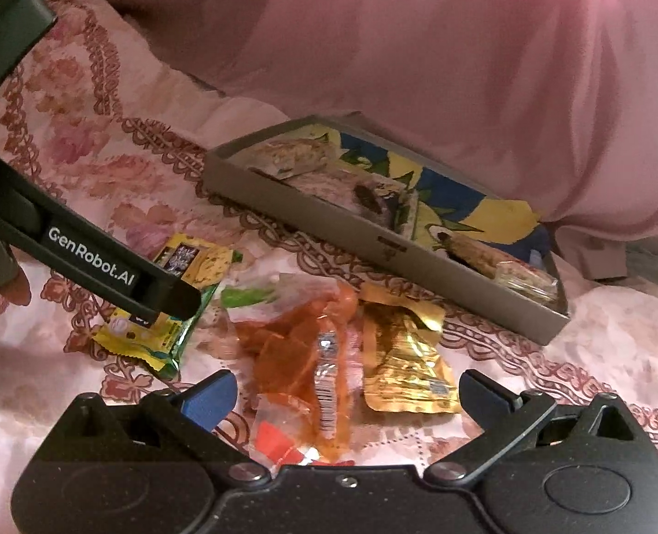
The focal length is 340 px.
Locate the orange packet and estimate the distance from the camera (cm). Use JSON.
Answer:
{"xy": [297, 340], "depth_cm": 18.2}

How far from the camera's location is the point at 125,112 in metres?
0.423

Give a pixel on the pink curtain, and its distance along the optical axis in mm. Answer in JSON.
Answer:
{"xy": [482, 87], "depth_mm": 463}

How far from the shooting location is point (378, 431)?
6.78 inches

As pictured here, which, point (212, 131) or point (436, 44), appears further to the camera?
point (436, 44)

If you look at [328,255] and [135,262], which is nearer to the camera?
[135,262]

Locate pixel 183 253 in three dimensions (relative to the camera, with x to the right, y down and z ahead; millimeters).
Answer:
(-101, -10, 224)

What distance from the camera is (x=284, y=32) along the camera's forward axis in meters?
0.576

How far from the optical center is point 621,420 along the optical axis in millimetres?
61

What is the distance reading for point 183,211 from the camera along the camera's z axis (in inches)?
11.43

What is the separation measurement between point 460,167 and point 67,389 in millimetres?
523

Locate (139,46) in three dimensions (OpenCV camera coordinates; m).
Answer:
(-0.338, -0.395, 0.448)

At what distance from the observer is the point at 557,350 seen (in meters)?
0.252

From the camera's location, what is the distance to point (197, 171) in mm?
332

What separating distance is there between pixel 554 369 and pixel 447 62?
50.4cm

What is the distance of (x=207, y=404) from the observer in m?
0.100

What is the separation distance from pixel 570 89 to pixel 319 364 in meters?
0.473

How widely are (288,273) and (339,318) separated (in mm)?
54

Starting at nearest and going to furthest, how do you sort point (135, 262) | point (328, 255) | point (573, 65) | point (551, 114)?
point (135, 262), point (328, 255), point (573, 65), point (551, 114)
